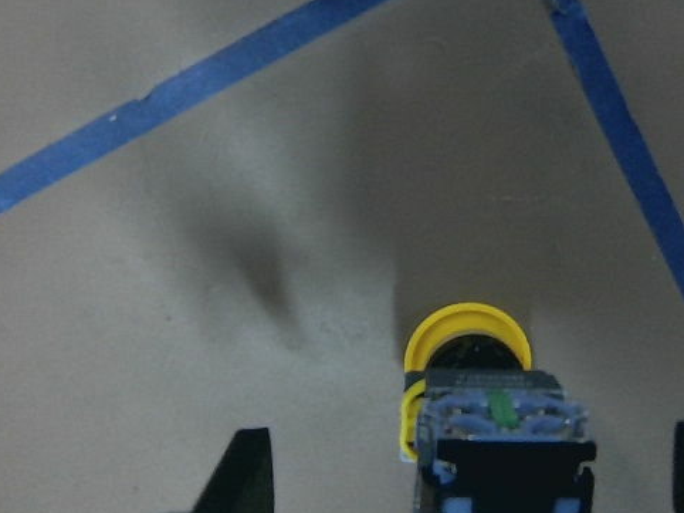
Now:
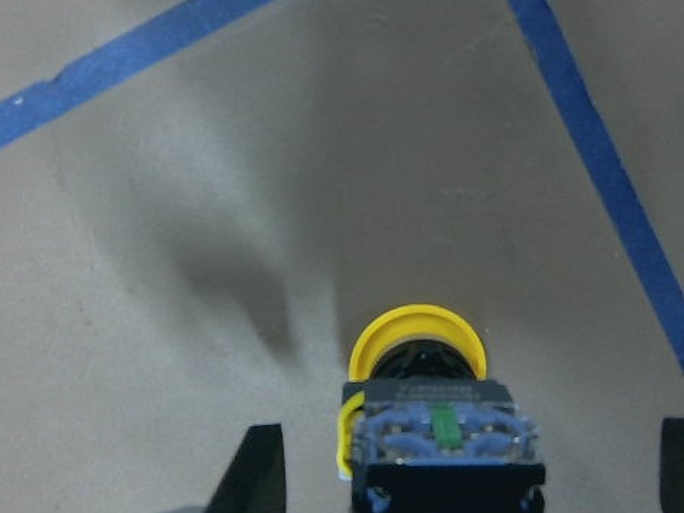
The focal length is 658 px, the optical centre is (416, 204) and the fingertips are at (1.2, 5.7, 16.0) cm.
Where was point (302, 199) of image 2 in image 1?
[364, 207]
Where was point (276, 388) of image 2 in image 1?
[336, 380]
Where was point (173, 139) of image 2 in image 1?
[249, 152]
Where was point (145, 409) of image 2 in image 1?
[217, 398]
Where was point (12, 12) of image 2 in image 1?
[109, 39]
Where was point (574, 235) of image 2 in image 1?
[613, 238]
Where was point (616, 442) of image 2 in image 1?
[653, 433]
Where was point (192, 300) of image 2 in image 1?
[262, 298]
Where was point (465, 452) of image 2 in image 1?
[523, 431]
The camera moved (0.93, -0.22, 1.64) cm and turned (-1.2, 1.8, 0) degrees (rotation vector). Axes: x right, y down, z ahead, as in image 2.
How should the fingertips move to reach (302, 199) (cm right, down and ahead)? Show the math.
In image 1: (364, 207)
Lens distortion: small
Without the rotation = (364, 207) rotated by (1.2, -1.8, 0) degrees = (343, 193)
Disparity in x = 343 − 302 = 41 px
Pixels from centre = 343 − 416 = -73 px
Depth = (focal length × move right − pixels from centre × move ahead) / disparity = (658 × 0.93 − (-73) × 1.64) / 41 = (611.94 − (-119.72)) / 41 = 731.66 / 41 = 17.8 cm
Right of the camera = (x − centre x) × depth / focal length = (302 − 416) × 17.8 / 658 = -3.1 cm
Down from the camera = (y − centre y) × depth / focal length = (199 − 204) × 17.8 / 658 = -0.1 cm
Offset = (right, down, depth) − fingertips = (-3.1, -0.1, 17.8) − (1.2, 5.7, 16.0) = (-4.3, -5.8, 1.8) cm
Between the fingers? no
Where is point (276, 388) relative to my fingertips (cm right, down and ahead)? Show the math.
In image 1: (336, 380)
Lens distortion: small
Without the rotation = (336, 380) rotated by (1.2, -1.8, 0) degrees = (315, 366)
Disparity in x = 315 − 276 = 39 px
Pixels from centre = 315 − 416 = -101 px
Depth = (focal length × move right − pixels from centre × move ahead) / disparity = (658 × 0.93 − (-101) × 1.64) / 39 = (611.94 − (-165.64)) / 39 = 777.58 / 39 = 19.9 cm
Right of the camera = (x − centre x) × depth / focal length = (276 − 416) × 19.9 / 658 = -4.2 cm
Down from the camera = (y − centre y) × depth / focal length = (388 − 204) × 19.9 / 658 = 5.6 cm
Offset = (right, down, depth) − fingertips = (-4.2, 5.6, 19.9) − (1.2, 5.7, 16.0) = (-5.4, -0.1, 3.9) cm
Between the fingers? no
